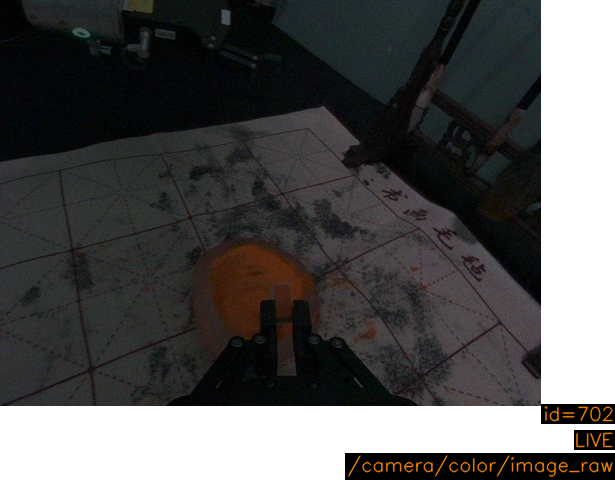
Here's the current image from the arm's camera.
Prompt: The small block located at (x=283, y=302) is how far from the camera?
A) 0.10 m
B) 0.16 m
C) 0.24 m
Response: B

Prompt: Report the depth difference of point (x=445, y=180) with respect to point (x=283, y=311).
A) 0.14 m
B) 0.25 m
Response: B

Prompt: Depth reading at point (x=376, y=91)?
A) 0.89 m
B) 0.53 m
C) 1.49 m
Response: B

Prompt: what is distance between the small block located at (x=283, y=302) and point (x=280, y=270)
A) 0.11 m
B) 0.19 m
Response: A

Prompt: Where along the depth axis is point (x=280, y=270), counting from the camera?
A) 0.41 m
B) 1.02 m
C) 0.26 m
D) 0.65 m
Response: C

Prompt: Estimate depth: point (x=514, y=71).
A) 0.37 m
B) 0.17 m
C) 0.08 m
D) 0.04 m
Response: A

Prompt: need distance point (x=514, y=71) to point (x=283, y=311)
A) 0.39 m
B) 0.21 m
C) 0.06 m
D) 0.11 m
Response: A

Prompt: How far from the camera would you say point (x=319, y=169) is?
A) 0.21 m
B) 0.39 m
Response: B

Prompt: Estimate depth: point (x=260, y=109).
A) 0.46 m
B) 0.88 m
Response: A

